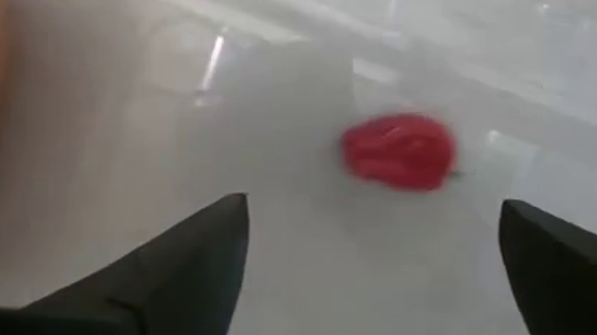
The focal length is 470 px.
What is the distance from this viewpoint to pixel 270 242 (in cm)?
17.6

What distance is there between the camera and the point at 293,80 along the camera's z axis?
0.17 meters

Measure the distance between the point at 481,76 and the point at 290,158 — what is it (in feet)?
0.24

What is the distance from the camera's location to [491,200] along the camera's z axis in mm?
171

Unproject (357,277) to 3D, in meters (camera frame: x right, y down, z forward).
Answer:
(0.022, 0.041, 0.177)

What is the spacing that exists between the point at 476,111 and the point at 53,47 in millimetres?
150

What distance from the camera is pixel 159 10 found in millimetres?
162

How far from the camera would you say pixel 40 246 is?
0.18 m

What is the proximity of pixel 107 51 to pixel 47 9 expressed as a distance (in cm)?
2.4

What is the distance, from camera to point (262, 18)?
0.16 m

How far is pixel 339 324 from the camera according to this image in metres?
0.18

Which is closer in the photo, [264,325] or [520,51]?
[520,51]

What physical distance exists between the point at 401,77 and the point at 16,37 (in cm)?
13.2

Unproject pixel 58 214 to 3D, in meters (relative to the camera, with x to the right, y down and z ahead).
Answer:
(-0.084, 0.016, 0.175)

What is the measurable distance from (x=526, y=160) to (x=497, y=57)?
40 millimetres

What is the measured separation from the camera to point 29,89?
0.17m

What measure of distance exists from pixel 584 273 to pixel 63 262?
16.8cm

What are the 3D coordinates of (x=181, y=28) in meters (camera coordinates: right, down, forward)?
(-0.040, -0.048, 0.163)

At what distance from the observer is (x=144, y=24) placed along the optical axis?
0.534ft
